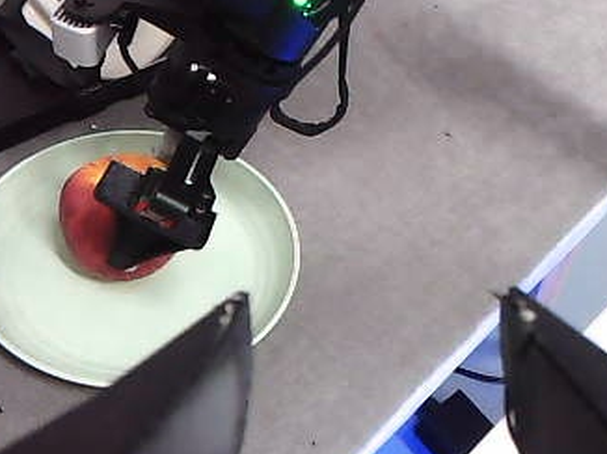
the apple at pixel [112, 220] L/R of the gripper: Left.
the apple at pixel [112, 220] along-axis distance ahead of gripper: 32.7 cm.
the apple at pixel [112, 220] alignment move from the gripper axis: Left 15.2 cm; down 13.8 cm.
